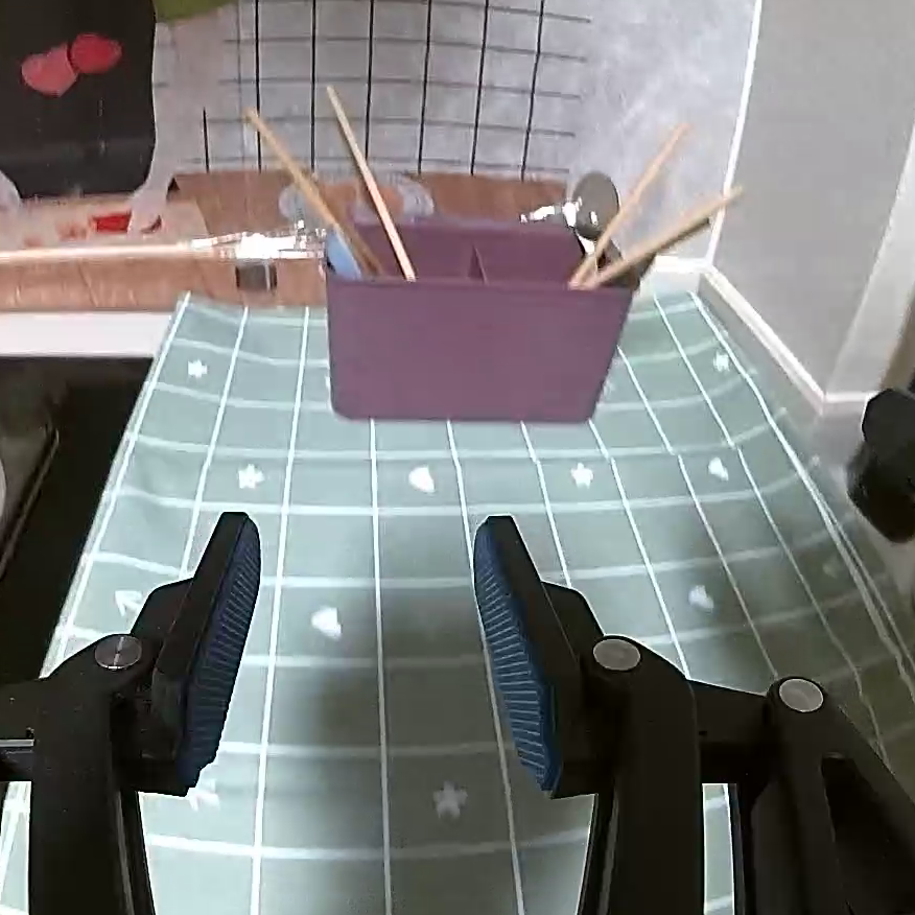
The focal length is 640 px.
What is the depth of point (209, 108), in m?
0.438
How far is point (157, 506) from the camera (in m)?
0.338
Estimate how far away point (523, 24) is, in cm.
40.6
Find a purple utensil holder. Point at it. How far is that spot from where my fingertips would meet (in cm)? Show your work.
Where the fingertips would meet: at (362, 528), depth ≈ 13.1 cm
Purple utensil holder: at (491, 336), depth ≈ 37.3 cm
Forward = object depth - fingertip depth = 37.3 - 13.1 = 24.2 cm
Right of the fingertips ≈ 7.5 cm
Down from the fingertips ≈ -4.9 cm
Straight-line distance = sqrt(forward^2 + right^2 + down^2) = sqrt(24.2^2 + 7.5^2 + (-4.9)^2) = 25.8 cm
